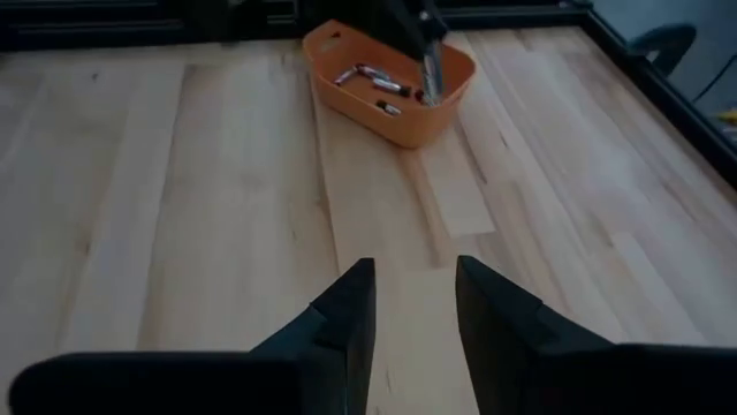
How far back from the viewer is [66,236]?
28.7 cm

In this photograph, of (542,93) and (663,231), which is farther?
(542,93)

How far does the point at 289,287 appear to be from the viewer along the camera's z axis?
0.902ft

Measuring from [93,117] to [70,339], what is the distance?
0.224 m

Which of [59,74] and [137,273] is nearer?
[137,273]

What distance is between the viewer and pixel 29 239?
0.284 meters

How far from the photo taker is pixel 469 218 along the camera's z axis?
32.0 cm

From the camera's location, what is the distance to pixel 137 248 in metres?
0.285

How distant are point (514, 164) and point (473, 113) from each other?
76 millimetres

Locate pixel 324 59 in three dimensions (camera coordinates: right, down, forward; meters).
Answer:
(-0.050, -0.160, 0.400)

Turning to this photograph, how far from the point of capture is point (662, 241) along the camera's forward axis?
320mm

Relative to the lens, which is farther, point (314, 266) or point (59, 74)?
point (59, 74)

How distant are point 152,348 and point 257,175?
0.156 meters

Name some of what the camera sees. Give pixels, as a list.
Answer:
- orange tray (455, 90)

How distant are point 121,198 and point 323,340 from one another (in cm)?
32.0

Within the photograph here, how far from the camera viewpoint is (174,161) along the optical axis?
33.7 centimetres

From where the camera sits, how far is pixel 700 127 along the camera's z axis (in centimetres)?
38.7

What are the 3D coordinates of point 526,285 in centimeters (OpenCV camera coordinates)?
(11.9, 5.9, 28.8)
